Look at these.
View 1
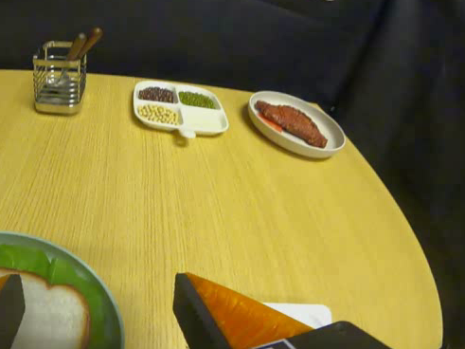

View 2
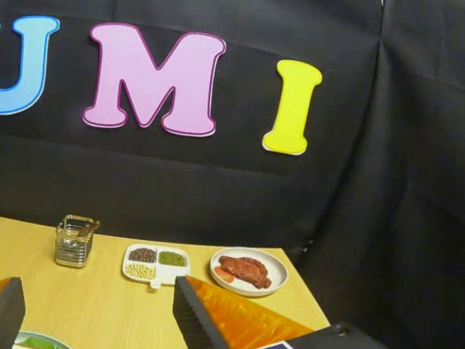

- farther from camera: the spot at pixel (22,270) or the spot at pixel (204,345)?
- The spot at pixel (22,270).
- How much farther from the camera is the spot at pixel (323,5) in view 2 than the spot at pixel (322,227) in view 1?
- 0.435 meters.
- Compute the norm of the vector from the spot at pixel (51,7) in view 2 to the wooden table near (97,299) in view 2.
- ~0.823 meters.
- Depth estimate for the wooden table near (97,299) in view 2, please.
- ~0.528 meters.
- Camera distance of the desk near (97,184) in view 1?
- ~0.333 meters.
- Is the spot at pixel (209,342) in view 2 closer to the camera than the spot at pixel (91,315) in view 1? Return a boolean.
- True
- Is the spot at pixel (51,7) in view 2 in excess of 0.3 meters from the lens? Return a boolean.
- True
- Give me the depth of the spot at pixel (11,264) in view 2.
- ~0.530 meters.
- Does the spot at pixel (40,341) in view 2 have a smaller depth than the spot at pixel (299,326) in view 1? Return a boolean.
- False
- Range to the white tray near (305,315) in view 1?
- ~0.281 meters.
